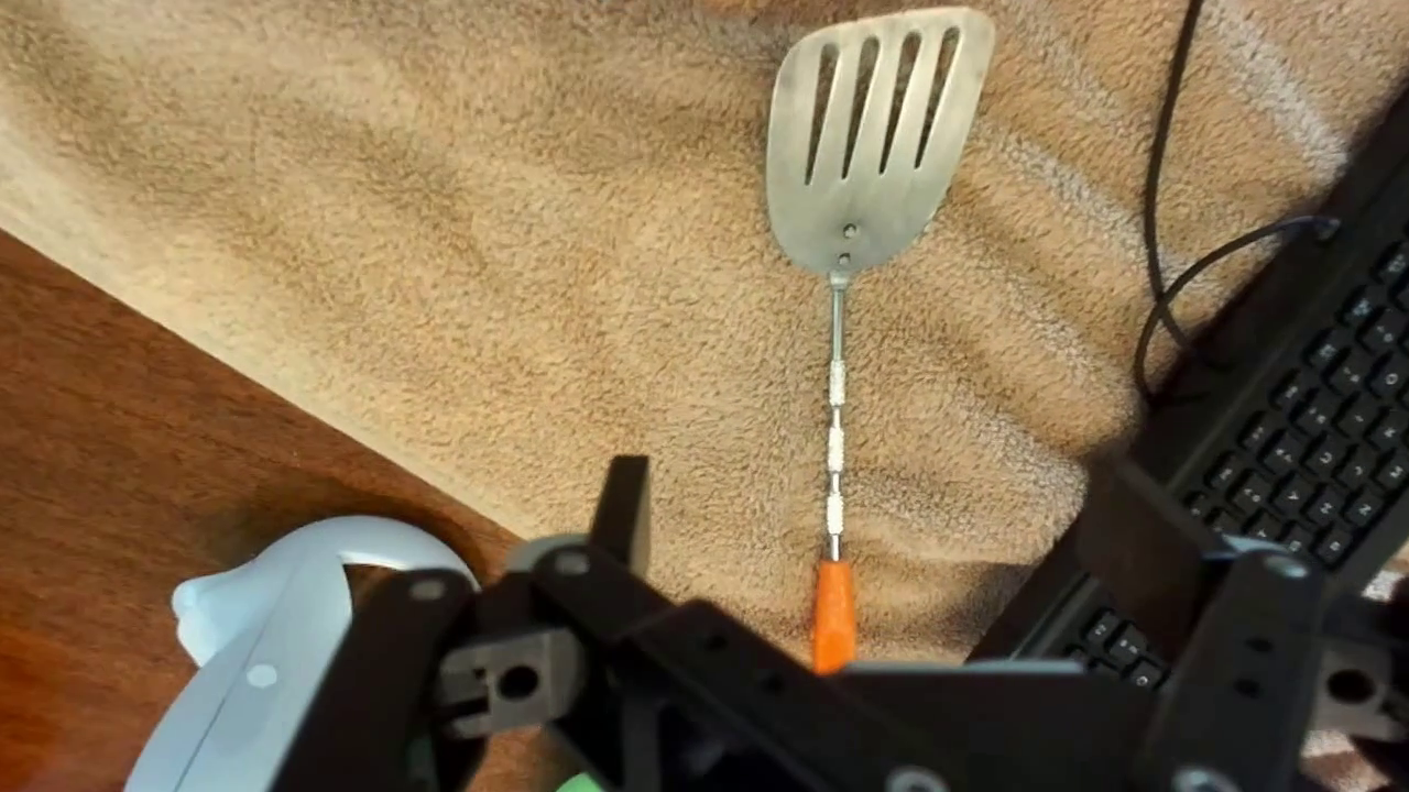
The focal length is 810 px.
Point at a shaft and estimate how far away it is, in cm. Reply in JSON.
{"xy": [839, 289], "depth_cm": 30.1}
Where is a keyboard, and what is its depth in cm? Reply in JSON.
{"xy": [1269, 447], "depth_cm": 30.9}
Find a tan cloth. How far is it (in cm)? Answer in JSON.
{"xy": [418, 196], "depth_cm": 26.8}
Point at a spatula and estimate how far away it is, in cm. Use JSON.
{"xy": [877, 84], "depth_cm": 25.7}
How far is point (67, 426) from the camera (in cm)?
28.4
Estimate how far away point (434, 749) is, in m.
0.09
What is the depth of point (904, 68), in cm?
25.6
